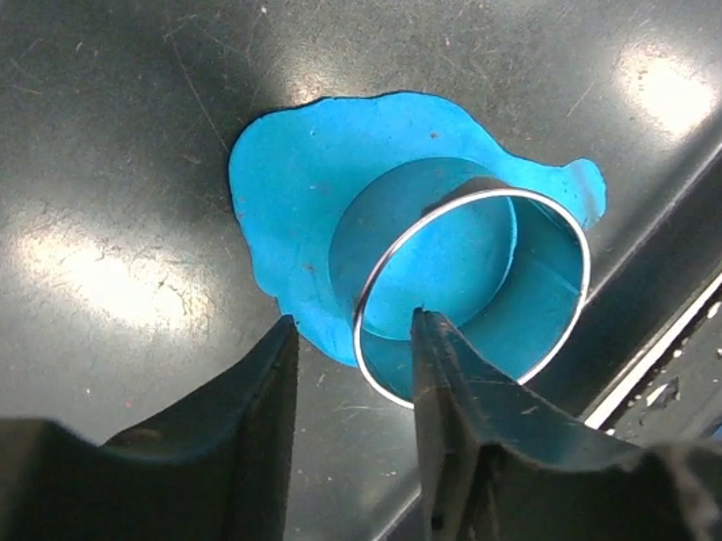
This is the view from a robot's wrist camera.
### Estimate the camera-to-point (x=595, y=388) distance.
Roughly 8.7 in.

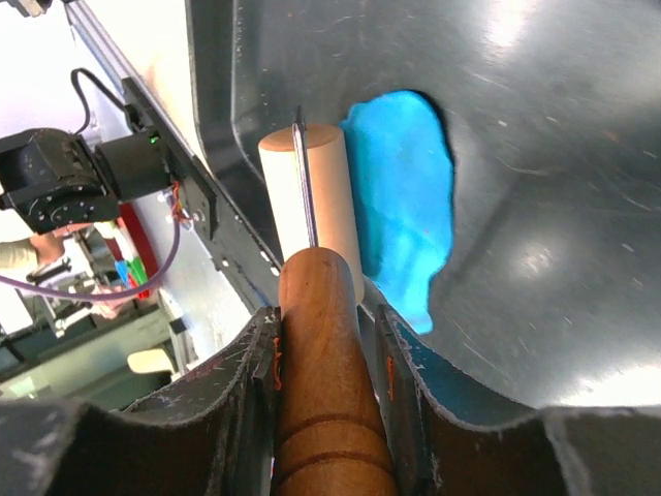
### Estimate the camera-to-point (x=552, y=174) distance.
Roughly 5.6 in.

